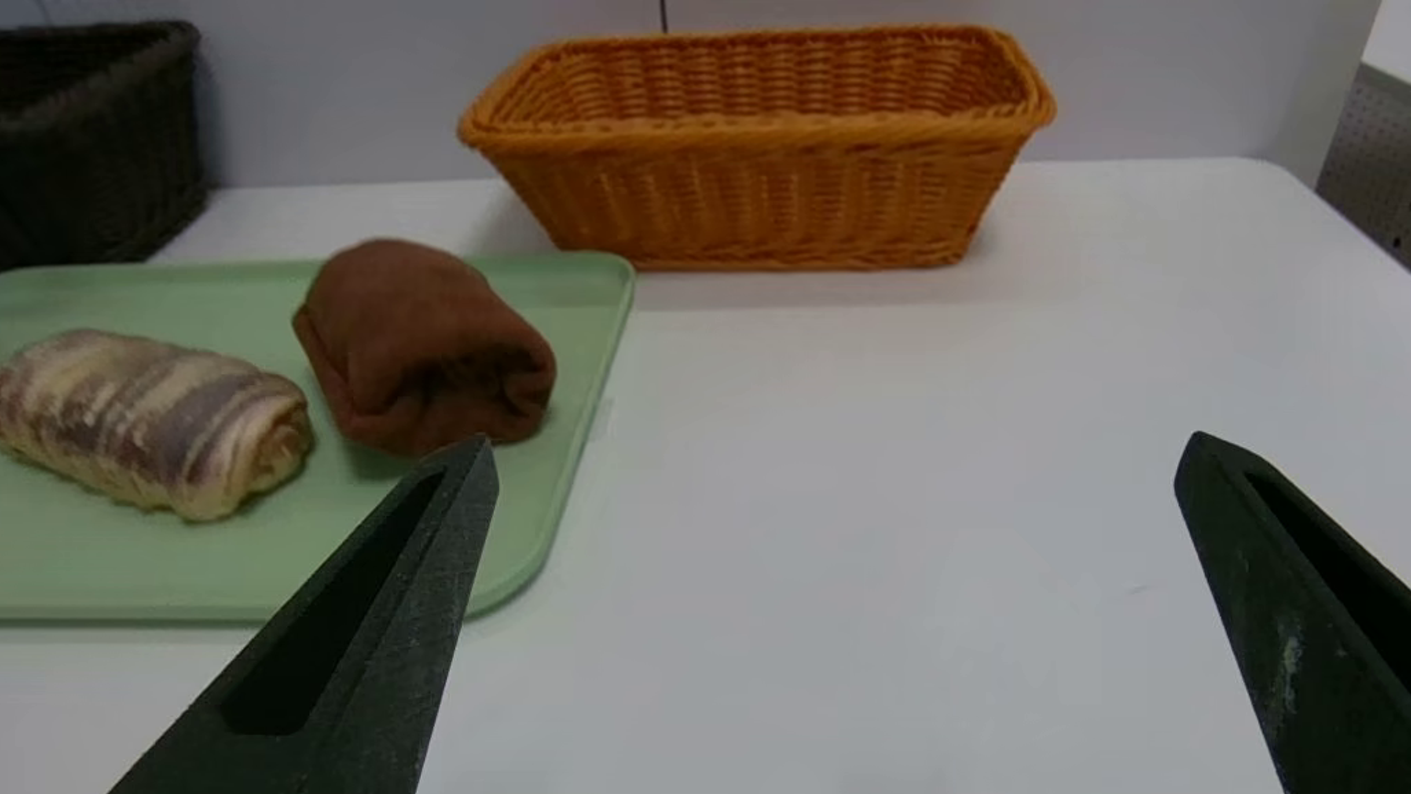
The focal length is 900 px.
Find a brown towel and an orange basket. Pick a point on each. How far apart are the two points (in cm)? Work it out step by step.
Brown towel: pixel (428, 355), depth ≈ 32.3 cm
Orange basket: pixel (752, 149), depth ≈ 41.8 cm
Offset across the image ≈ 16.2 cm
Depth offset = 41.8 − 32.3 = 9.5 cm
Distance = √(offset across the image² + depth offset²) = √(16.2² + 9.5²) = 18.8 cm
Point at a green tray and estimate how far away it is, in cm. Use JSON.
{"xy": [7, 545], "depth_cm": 33.5}
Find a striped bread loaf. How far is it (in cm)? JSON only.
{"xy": [160, 421], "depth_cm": 32.6}
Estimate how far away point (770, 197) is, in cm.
44.7
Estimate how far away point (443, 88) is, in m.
0.593
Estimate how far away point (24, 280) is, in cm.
50.1
